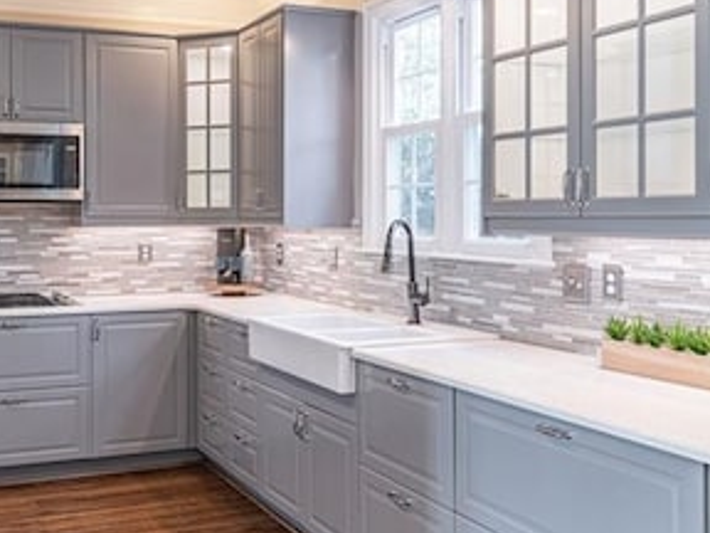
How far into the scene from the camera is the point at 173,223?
5166mm

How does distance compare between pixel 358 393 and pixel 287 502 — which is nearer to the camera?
pixel 358 393

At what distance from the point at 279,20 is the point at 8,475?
8.69 feet

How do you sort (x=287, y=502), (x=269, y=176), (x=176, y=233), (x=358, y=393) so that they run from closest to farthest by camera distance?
(x=358, y=393) → (x=287, y=502) → (x=269, y=176) → (x=176, y=233)

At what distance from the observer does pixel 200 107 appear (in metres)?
5.15

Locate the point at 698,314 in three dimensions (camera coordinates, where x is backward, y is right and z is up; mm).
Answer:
(-2751, 958, -134)

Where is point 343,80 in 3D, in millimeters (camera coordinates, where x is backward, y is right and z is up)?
(-4624, -64, 924)

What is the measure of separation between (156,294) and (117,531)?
5.75ft

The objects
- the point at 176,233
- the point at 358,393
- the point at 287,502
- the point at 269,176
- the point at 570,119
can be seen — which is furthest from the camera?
the point at 176,233

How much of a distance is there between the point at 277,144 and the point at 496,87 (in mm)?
1724

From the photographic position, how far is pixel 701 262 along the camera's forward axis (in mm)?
2744

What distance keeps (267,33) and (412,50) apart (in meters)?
0.84

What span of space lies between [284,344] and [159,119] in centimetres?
198

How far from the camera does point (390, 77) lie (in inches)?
174

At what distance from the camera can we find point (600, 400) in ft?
7.94

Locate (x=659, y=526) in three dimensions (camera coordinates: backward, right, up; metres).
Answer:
(-2.08, 0.64, -0.55)

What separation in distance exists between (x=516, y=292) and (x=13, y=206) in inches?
116

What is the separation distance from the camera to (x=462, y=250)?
12.5 feet

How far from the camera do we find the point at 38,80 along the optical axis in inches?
189

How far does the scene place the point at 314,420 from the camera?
3.59 metres

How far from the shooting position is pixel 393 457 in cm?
306

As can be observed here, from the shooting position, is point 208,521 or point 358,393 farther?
point 208,521

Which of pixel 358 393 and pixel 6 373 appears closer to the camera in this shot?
pixel 358 393
